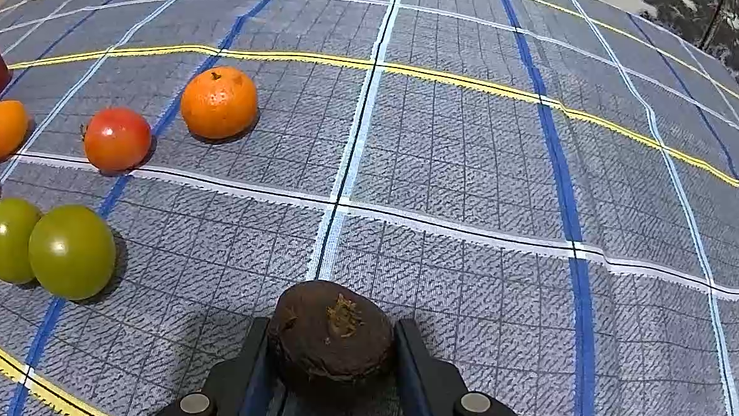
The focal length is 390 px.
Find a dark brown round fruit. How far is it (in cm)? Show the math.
Position in the image: (330, 338)
Edge pixels: (270, 319), (391, 368)
Apparent span = √((391 − 270)² + (368 − 319)²) = 131 px
Physical span ≈ 3.7 cm
Depth = focal length × physical span / apparent span = 390 × 3.7 / 131 = 11.0 cm
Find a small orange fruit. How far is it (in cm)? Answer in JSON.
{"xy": [218, 107], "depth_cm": 16.5}
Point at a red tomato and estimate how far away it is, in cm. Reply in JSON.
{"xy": [116, 136], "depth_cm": 15.4}
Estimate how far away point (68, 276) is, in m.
0.11
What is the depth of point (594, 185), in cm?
16.7
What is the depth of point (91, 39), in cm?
26.7
